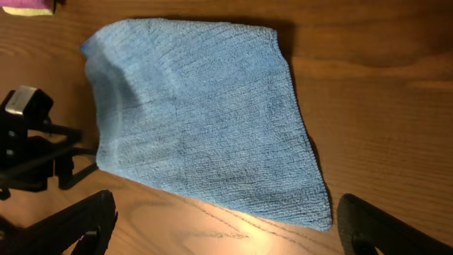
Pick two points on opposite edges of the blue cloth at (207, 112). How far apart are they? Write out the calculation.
Real size ~ 20.1 cm
Edge pixels: (202, 201), (213, 22)
Size in the image = sqrt((213 - 202)**2 + (201 - 22)**2) = 179 px
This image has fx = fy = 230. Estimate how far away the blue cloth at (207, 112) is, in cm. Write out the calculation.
Depth = focal length * real size / size in the image = 230 * 20.1 / 179 = 25.8 cm
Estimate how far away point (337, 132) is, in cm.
20.8
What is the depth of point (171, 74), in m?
0.28
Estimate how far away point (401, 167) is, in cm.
18.8
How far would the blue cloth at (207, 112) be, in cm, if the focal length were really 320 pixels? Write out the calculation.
Depth = focal length * real size / size in the image = 320 * 20.1 / 179 = 35.9 cm
